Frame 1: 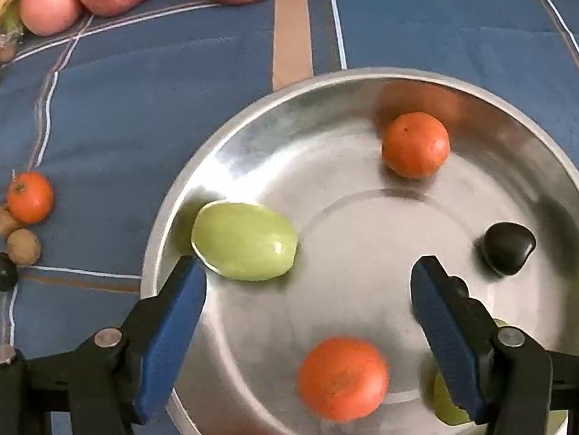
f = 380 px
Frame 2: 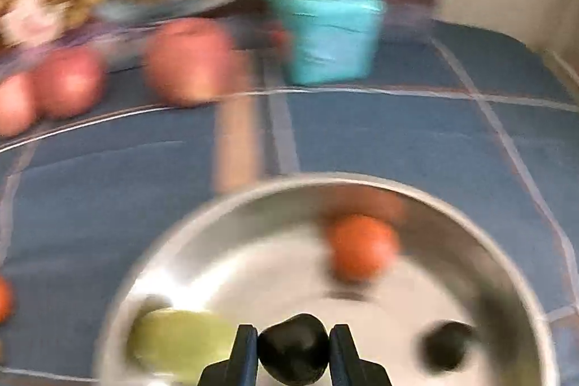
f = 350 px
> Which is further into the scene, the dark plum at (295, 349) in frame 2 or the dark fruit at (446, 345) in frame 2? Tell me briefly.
It's the dark fruit.
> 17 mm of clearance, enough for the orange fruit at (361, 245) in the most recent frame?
nope
